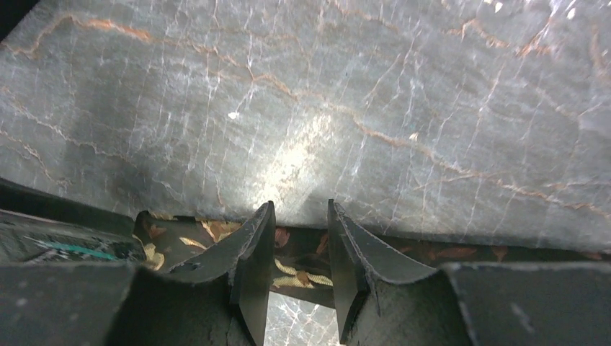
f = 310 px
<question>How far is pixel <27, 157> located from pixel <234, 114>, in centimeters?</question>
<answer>It comes to 17.6 centimeters.</answer>
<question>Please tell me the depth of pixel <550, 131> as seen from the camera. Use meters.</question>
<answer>Its depth is about 0.150 meters.</answer>
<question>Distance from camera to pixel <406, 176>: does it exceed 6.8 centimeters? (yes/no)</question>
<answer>Yes.</answer>
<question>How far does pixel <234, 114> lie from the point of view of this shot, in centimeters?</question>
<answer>Its depth is about 19.1 centimeters.</answer>
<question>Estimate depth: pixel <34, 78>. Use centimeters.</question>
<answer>Pixel <34, 78> sits about 23.1 centimeters away.</answer>
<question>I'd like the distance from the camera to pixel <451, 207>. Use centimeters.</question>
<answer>16.2 centimeters, roughly.</answer>
